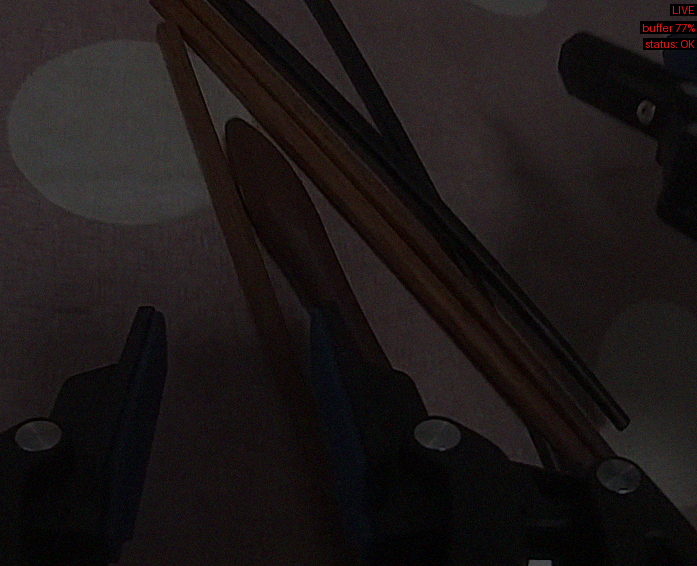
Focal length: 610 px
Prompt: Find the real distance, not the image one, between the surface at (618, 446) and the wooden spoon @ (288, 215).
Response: 11.5 centimetres

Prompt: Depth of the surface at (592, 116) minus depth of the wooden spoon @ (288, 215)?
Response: 7.6 centimetres

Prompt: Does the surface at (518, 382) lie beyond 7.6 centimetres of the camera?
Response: yes

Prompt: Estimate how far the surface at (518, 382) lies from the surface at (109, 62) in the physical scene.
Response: 15.1 centimetres

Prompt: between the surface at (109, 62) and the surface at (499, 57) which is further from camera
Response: the surface at (499, 57)

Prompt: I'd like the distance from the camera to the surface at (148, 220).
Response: 15.0 centimetres

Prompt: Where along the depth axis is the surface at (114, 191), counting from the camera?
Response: 15.0 centimetres

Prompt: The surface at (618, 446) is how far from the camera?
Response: 16.0 centimetres

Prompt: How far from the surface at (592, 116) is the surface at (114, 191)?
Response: 18.1 centimetres

